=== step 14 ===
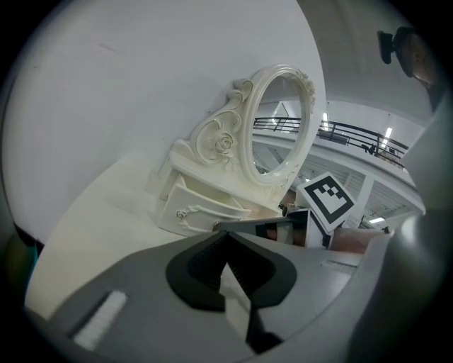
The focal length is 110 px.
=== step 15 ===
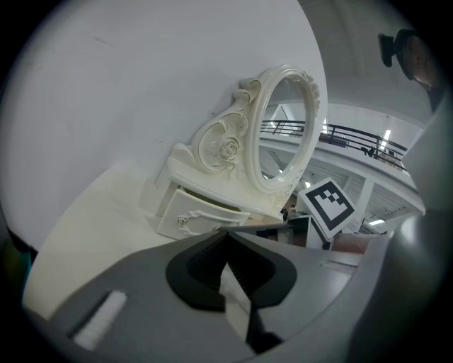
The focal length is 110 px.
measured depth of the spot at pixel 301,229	10 cm.
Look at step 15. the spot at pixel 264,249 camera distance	7 cm.
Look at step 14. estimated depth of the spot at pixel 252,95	30 cm.
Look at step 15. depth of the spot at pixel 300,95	46 cm.
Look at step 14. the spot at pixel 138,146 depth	24 cm.
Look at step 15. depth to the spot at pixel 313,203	10 cm.
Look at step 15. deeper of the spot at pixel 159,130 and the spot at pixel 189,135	The spot at pixel 189,135.
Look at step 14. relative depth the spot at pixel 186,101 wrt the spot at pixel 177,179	7 cm.
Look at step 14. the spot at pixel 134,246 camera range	9 cm.
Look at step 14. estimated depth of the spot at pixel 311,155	263 cm.
